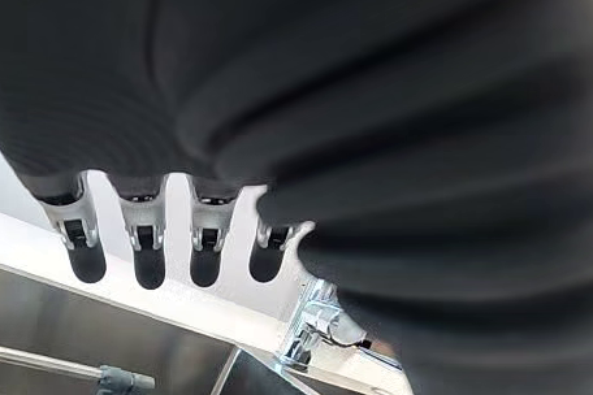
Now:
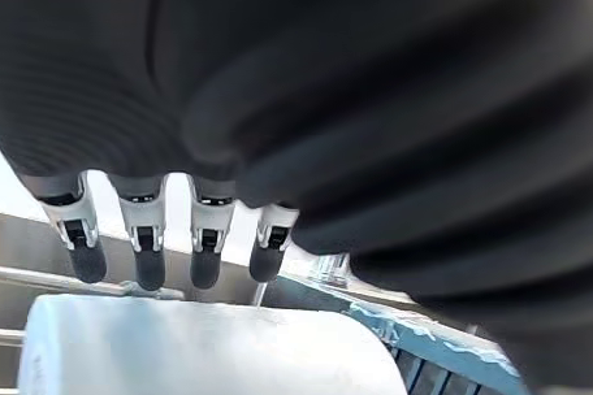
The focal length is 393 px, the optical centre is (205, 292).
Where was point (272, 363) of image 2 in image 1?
out of view
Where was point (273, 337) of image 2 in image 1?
out of view
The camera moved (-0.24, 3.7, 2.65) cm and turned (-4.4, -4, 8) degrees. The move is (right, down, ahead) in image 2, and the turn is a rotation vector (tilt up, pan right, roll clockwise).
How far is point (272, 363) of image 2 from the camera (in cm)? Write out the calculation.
Same point in image 1: out of view, so can't triangulate
Depth by eye ≈ 11.6 cm
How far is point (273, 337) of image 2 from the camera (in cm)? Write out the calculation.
Same point in image 1: out of view, so can't triangulate
Depth by eye ≈ 12.2 cm
